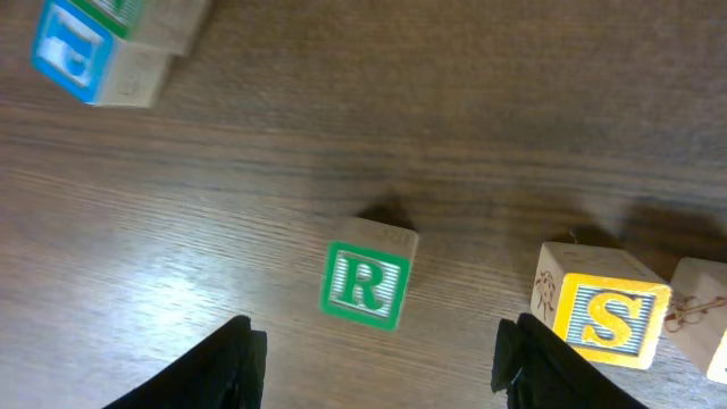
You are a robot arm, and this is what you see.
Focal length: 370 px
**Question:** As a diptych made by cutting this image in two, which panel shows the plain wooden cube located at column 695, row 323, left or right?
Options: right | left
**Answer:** right

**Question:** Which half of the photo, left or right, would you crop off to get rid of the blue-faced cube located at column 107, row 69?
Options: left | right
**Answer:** left

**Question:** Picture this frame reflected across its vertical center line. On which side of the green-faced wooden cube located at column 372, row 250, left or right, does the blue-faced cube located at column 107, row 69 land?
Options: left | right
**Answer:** right

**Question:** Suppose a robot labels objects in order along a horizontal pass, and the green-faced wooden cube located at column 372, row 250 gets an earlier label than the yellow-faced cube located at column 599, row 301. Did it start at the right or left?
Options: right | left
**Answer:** left

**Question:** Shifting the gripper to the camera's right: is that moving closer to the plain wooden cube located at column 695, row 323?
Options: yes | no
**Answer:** yes

